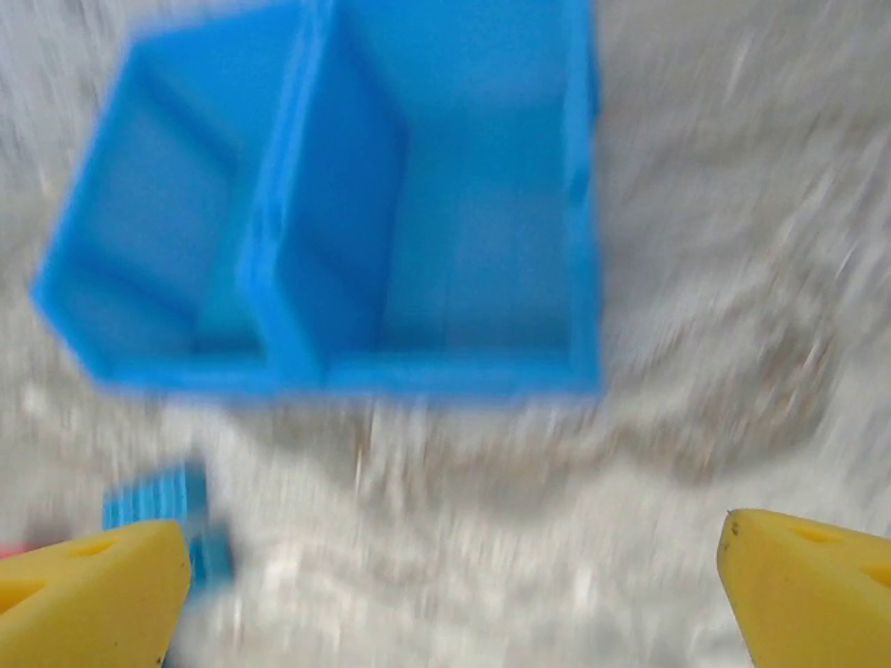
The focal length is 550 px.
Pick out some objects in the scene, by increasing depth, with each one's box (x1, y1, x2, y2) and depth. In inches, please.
1. blue plastic bin: [35, 0, 601, 399], 11.5 in
2. blue toy block: [188, 527, 234, 598], 12.2 in
3. blue toy block: [102, 461, 209, 530], 13.1 in

